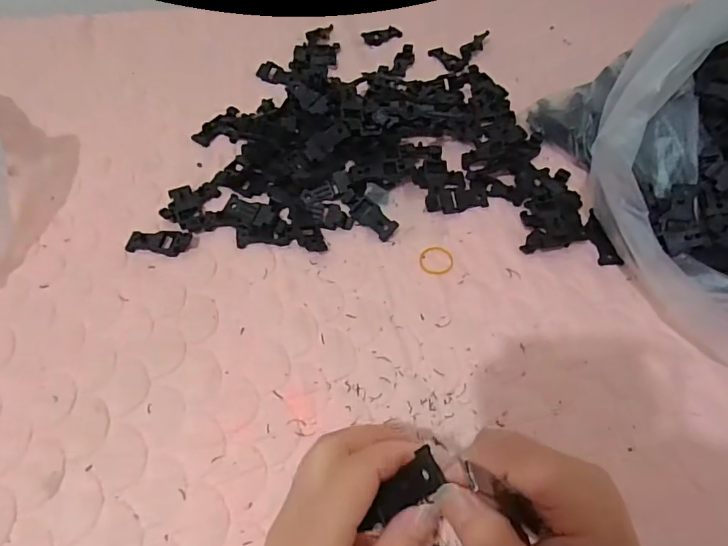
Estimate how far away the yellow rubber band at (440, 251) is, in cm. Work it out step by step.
Edge pixels: (418, 261), (454, 261)
Real size ≈ 2.9 cm
Apparent size = 454 − 418 = 36 px
Focal length ≈ 500 px
Distance from the camera = focal length × real size ÷ apparent size = 500 × 2.9 ÷ 36 = 40.3 cm
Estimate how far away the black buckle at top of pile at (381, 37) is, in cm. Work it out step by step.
Edge pixels: (363, 41), (402, 32)
Real size ≈ 5.0 cm
Apparent size = √((402 − 363)² + (41 − 32)²) = 40 px
Distance from the camera = focal length × real size ÷ apparent size = 500 × 5.0 ÷ 40 = 62.5 cm
